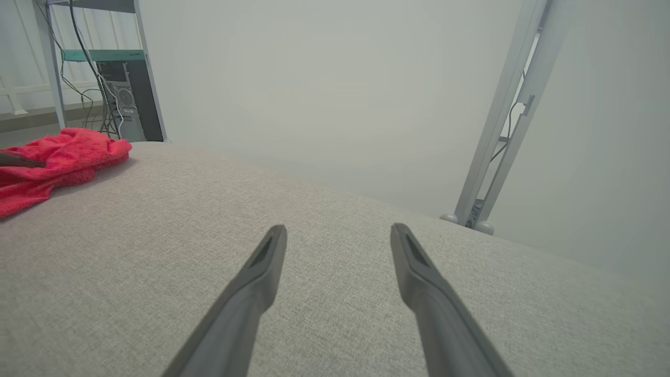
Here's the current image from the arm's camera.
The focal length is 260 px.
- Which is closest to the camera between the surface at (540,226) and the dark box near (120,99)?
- the surface at (540,226)
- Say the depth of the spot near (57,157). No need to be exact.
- about 0.26 metres
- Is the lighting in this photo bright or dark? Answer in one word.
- Bright
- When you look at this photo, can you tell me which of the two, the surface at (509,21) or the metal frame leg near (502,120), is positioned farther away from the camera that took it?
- the metal frame leg near (502,120)
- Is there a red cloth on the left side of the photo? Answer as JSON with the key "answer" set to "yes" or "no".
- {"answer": "yes"}
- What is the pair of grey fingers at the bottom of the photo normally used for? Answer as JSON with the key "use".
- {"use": "gripping and picking up objects"}
